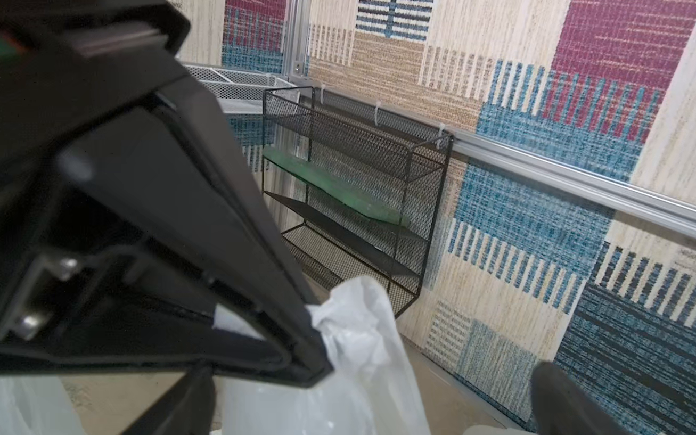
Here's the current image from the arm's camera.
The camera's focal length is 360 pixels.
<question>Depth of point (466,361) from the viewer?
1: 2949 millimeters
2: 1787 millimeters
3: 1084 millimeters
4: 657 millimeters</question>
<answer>4</answer>
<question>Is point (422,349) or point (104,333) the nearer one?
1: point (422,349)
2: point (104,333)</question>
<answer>2</answer>
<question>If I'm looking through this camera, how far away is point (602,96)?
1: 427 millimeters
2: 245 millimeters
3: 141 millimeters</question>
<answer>1</answer>
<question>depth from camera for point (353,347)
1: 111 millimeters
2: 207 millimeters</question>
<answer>1</answer>
